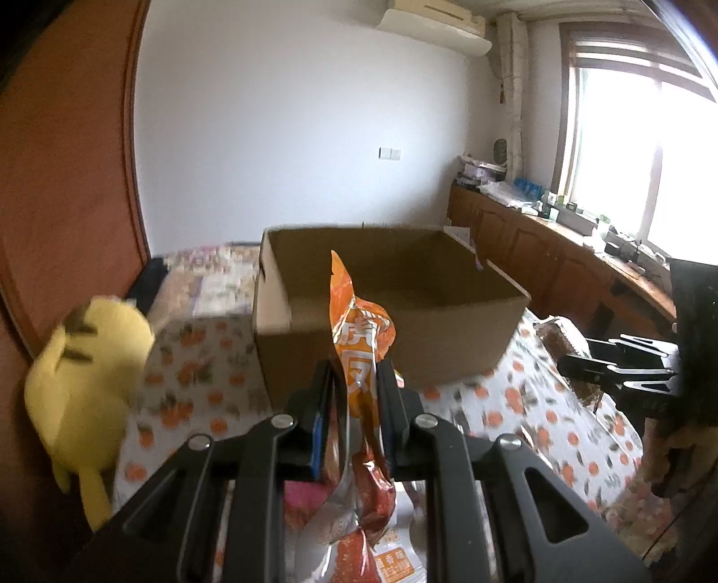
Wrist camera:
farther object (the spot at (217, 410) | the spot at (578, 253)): the spot at (578, 253)
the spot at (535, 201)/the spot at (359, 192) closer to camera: the spot at (535, 201)
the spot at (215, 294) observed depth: 2.8 feet
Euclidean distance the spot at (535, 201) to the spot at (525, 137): 1.9 feet
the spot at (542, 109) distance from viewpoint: 4.4 feet
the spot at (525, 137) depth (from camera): 5.2 feet
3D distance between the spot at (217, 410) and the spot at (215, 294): 2.3 feet
